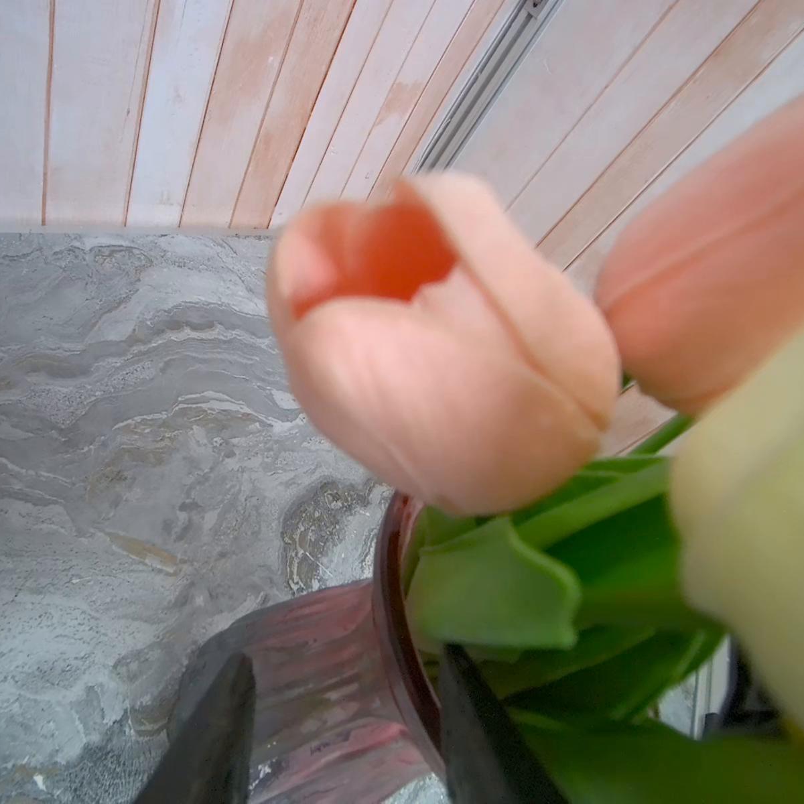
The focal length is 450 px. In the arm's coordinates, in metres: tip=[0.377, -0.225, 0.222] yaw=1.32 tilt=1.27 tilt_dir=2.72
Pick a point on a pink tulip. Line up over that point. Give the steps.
Pink tulip: pixel (717, 249)
Where the gripper would land: (150, 786)
Gap right in the picture ≈ 0.000 m
Gap up in the picture ≈ 0.019 m
Picture right, in the arm's axes = (cos(yaw), sin(yaw)) = (cos(1.32), sin(1.32)) = (0.248, 0.969)
Picture up, in the arm's axes = (-sin(yaw), cos(yaw)) = (-0.969, 0.248)
Move = gap right · picture right + gap up · picture up = 0.000 · (0.248, 0.969) + 0.019 · (-0.969, 0.248) = (-0.018, 0.005) m
New position = tip + move = (0.377, -0.225) + (-0.018, 0.005) = (0.359, -0.220) m
Length of the move = √((-0.018)² + 0.005²) = 0.019 m
Lined up before the move (within 0.02 m)? 0.019 < 0.02, so yes
